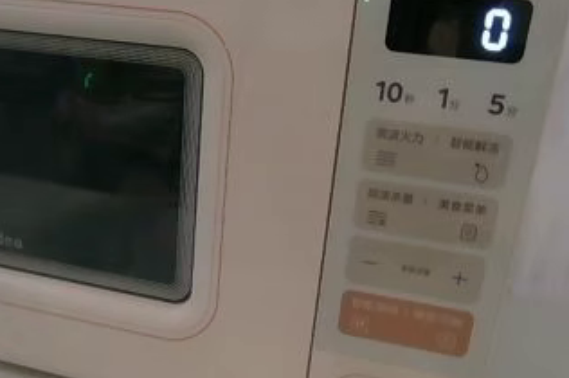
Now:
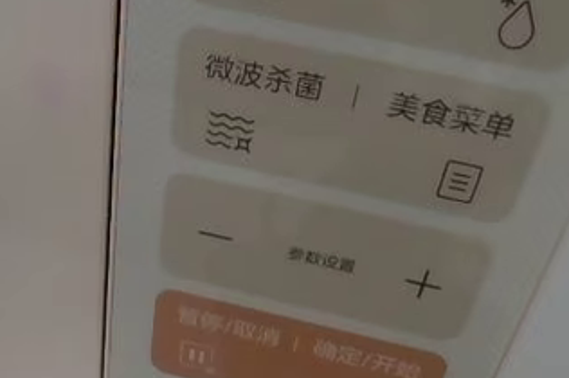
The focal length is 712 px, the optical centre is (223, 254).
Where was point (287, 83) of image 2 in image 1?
[399, 197]
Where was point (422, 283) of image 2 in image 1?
[458, 278]
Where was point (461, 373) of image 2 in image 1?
[481, 322]
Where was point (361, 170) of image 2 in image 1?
[429, 230]
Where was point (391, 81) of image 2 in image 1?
[438, 195]
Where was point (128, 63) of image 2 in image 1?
[337, 193]
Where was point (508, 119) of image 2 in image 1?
[483, 207]
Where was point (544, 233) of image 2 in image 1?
[505, 252]
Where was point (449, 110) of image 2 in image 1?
[461, 205]
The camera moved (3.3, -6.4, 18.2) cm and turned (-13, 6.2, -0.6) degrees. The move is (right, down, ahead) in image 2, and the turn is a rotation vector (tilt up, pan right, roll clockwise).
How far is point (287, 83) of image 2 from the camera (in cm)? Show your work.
In image 1: (399, 197)
Lens distortion: small
Corrected for the turn = (399, 197) rotated by (13, -6.2, 0.6) degrees = (326, 33)
Shift in y = 33 - 83 = -50 px
Pixels from centre = 33 - 254 = -221 px
Depth = (focal length * move down - pixels from centre * move ahead) / shift = (712 * (-6.4) - (-221) * 18.2) / (-50) = (-4556.8 - (-4022.2)) / (-50) = -534.6 / (-50) = 10.7 cm
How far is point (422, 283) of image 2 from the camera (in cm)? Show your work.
In image 1: (458, 278)
Lens distortion: small
Corrected for the turn = (458, 278) rotated by (13, -6.2, 0.6) degrees = (379, 118)
Shift in y = 118 - 283 = -165 px
Pixels from centre = 118 - 254 = -136 px
Depth = (focal length * move down - pixels from centre * move ahead) / shift = (712 * (-6.4) - (-136) * 18.2) / (-165) = (-4556.8 - (-2475.2)) / (-165) = -2081.6 / (-165) = 12.6 cm
